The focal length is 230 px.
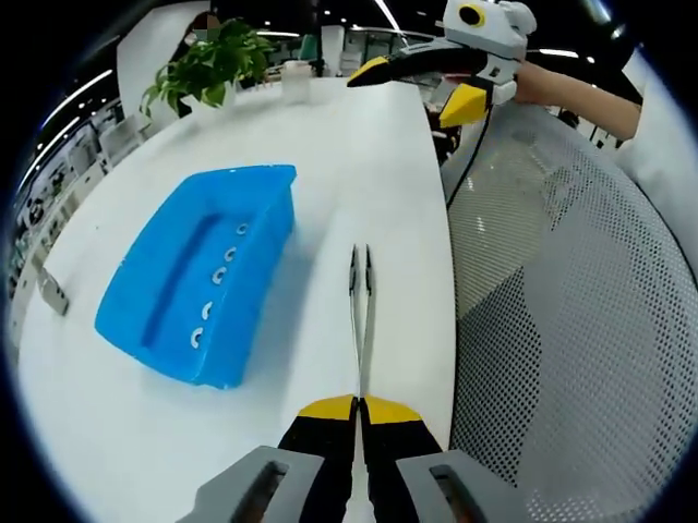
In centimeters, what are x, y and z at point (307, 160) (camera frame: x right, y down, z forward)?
(-7.3, -16.3, 26.6)

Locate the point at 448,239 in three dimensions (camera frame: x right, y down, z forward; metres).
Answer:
(0.080, -0.042, 0.200)

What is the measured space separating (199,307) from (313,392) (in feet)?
0.346

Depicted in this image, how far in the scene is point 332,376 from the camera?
5.04 inches

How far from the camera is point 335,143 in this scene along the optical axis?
305 mm

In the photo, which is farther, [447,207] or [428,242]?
[447,207]

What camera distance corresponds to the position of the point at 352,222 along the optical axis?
0.201m

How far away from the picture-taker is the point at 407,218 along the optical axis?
21.0cm

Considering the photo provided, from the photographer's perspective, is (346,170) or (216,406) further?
(346,170)

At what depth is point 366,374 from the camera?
0.130 metres

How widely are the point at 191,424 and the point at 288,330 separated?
0.098 meters

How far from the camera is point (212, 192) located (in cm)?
17.3

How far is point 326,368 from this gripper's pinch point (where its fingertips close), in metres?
0.030

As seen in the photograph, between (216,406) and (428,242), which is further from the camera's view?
(428,242)

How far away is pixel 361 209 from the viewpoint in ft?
0.695

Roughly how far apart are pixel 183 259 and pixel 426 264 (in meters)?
0.213

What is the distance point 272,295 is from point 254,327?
0.028m

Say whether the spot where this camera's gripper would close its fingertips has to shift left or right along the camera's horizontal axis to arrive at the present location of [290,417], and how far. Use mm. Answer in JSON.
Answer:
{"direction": "left", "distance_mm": 44}

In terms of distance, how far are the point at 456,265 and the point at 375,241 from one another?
0.077 m

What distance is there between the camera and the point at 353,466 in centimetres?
9.8

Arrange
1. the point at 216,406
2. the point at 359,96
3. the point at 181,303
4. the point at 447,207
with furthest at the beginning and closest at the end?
the point at 359,96
the point at 447,207
the point at 181,303
the point at 216,406

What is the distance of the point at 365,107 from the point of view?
46.7cm

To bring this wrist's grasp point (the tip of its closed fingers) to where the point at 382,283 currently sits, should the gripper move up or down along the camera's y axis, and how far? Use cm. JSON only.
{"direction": "up", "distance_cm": 5.9}

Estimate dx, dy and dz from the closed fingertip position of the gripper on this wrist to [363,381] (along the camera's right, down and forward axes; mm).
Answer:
(-3, -1, 12)

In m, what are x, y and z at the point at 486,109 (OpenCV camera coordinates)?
(0.086, -0.121, 0.107)

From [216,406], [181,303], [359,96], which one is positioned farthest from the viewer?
[359,96]
